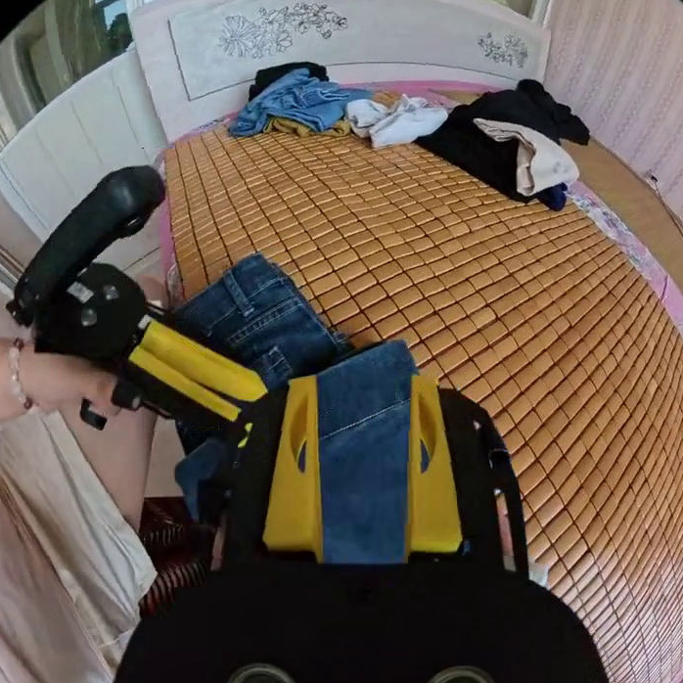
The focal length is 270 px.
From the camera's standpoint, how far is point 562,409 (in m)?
0.237

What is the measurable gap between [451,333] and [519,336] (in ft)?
0.290

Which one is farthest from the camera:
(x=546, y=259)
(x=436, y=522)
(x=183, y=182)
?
(x=183, y=182)

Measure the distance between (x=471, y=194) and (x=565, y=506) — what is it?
47.2 centimetres

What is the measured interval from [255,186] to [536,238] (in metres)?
0.470

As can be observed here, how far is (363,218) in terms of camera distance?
14.30 inches

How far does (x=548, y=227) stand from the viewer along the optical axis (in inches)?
14.75

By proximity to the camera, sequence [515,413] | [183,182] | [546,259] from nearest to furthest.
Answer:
[515,413] → [546,259] → [183,182]

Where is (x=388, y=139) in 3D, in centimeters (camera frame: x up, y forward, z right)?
(39.4, 44.9, 8.1)

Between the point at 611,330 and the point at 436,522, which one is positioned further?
the point at 611,330

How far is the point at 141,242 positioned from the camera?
3.160 feet

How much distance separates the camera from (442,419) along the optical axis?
87 mm

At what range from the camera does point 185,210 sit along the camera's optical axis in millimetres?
410

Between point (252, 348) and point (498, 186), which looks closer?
point (252, 348)

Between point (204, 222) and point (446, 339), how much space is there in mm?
392

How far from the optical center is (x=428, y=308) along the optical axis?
0.291m

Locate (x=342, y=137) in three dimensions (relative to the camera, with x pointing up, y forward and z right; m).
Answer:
(0.438, 0.502, -0.006)

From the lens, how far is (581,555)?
15.3 cm

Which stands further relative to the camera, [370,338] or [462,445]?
[370,338]

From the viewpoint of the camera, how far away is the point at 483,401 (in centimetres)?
24.3

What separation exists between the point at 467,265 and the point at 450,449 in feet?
1.019

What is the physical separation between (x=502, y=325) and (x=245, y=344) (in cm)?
28.0

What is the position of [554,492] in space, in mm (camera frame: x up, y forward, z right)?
(-148, 193, 216)
